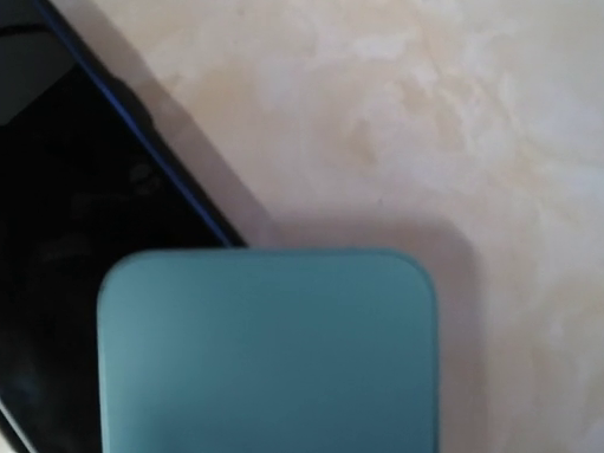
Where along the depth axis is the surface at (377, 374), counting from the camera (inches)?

4.8 in

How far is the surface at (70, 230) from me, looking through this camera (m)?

0.139 m

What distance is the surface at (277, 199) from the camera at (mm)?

150 mm

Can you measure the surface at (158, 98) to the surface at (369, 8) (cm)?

6.2 cm

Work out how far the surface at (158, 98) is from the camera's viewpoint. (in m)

0.156 m

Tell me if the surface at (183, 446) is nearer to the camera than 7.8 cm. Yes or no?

no

